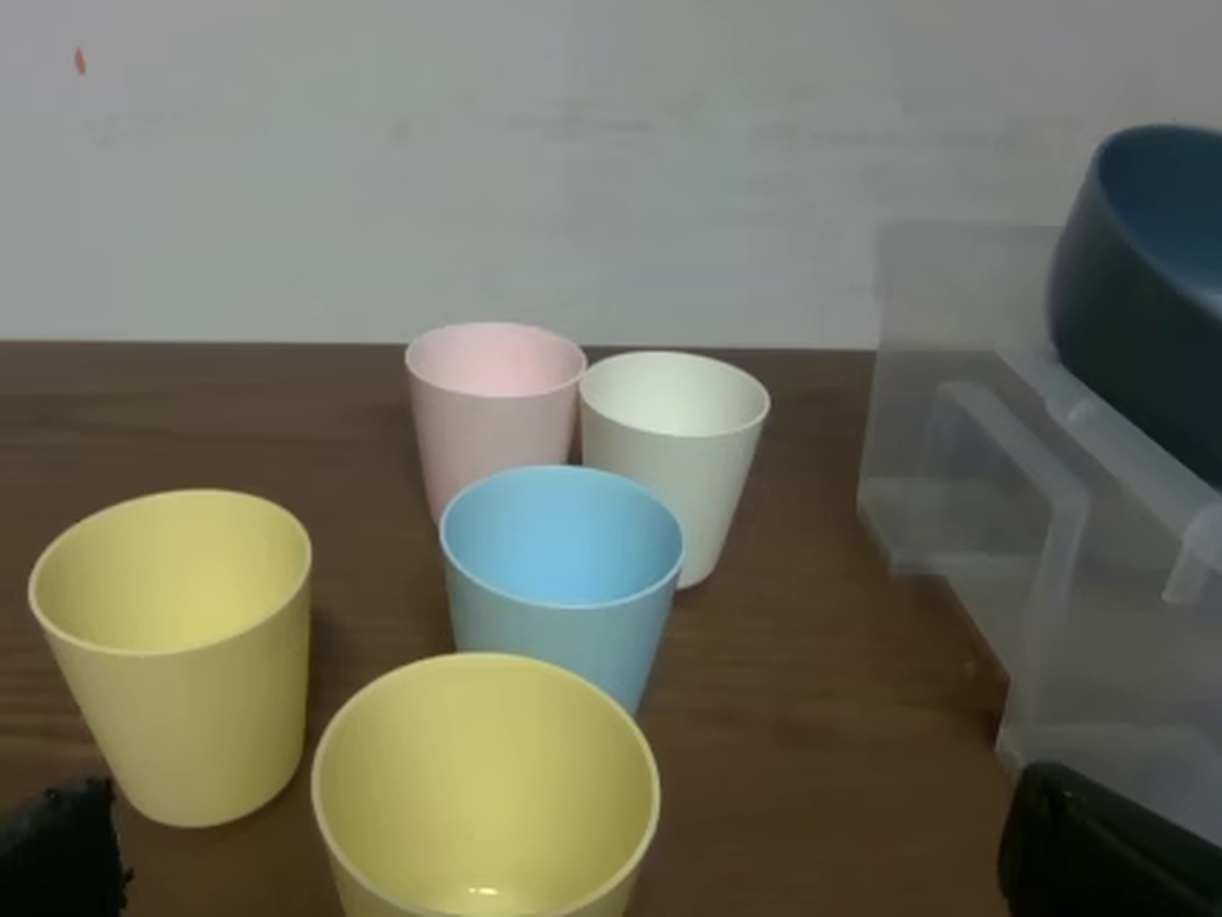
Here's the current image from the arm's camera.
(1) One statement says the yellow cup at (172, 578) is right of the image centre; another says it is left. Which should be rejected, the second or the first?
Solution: The first
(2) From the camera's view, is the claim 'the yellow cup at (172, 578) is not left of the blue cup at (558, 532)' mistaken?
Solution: Yes
